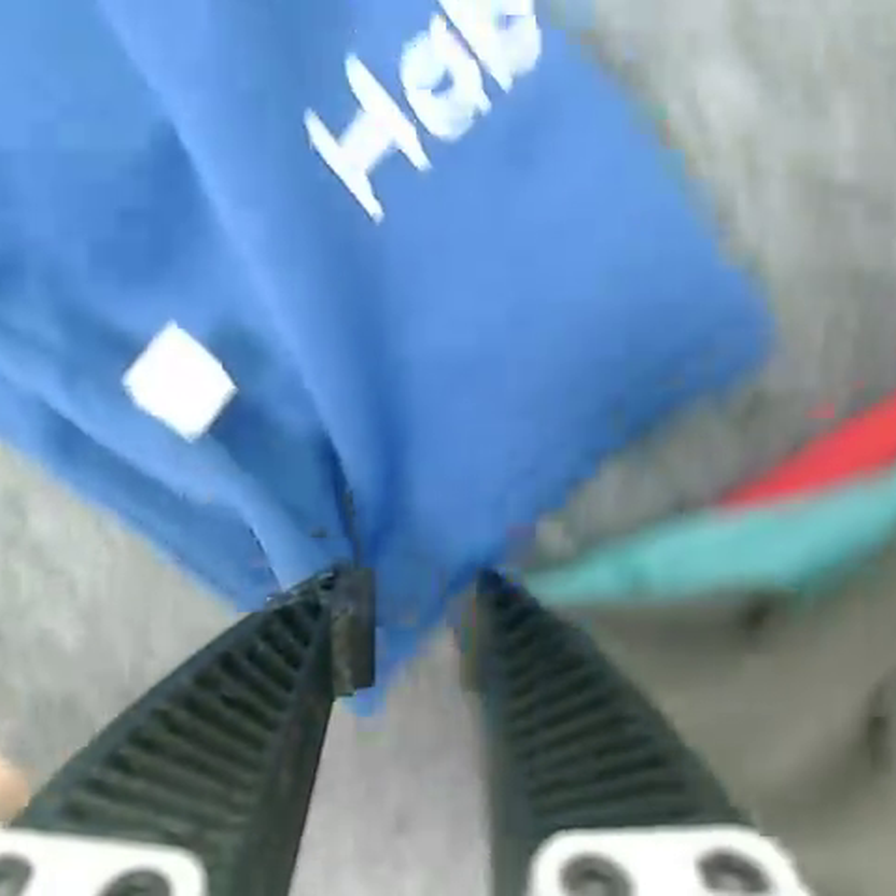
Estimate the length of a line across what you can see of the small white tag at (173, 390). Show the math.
True size ≈ 1.8 cm
Edges: (155, 415), (206, 350)
Size in the image = √((206 − 155)² + (415 − 350)²) = 83 px
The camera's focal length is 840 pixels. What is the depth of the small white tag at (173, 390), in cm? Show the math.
Depth = focal length × true size ÷ size in the image = 840 × 1.8 ÷ 83 = 18.2 cm
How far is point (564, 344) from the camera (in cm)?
19.2
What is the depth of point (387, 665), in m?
0.225
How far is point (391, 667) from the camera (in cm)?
22.7
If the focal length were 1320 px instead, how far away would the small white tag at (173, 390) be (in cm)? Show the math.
Depth = focal length × true size ÷ size in the image = 1320 × 1.8 ÷ 83 = 28.6 cm
